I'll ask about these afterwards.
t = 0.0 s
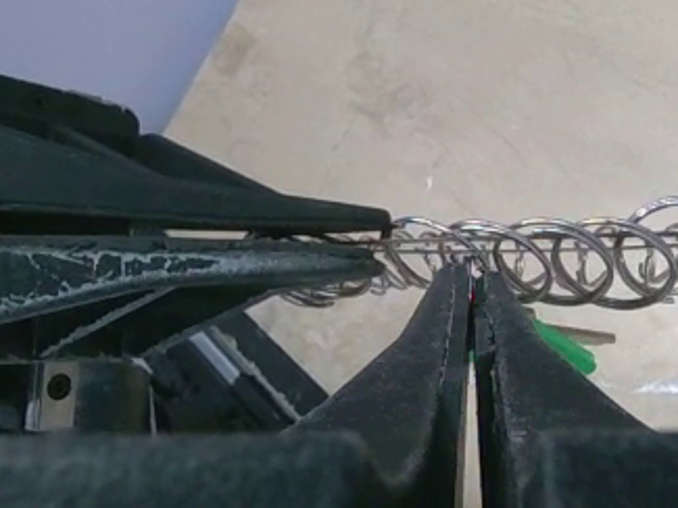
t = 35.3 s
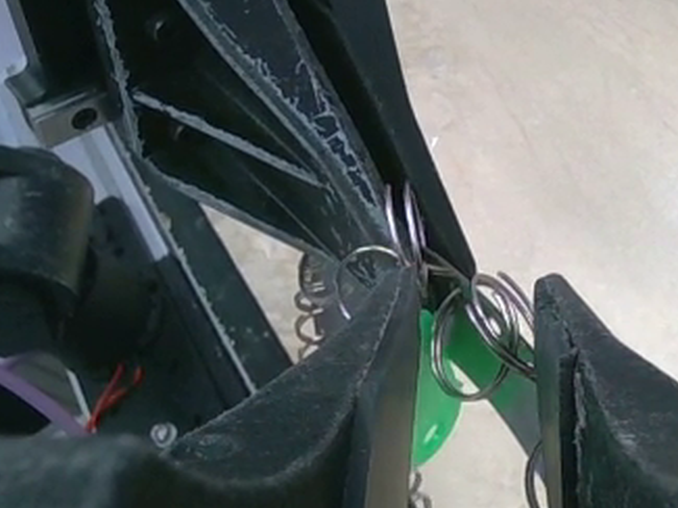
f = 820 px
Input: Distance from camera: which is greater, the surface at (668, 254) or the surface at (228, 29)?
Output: The surface at (668, 254).
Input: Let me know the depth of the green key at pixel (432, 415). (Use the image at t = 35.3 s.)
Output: 167 mm.
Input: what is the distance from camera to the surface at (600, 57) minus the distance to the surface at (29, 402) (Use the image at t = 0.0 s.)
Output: 236 mm.
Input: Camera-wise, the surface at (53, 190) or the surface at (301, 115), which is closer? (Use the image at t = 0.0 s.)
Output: The surface at (53, 190).
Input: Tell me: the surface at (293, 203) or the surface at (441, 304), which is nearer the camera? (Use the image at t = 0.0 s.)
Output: The surface at (441, 304).
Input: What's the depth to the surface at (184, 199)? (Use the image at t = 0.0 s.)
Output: 151 mm.
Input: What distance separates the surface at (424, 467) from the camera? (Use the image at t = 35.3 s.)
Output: 414 mm.
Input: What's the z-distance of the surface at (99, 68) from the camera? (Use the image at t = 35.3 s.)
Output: 190 mm.
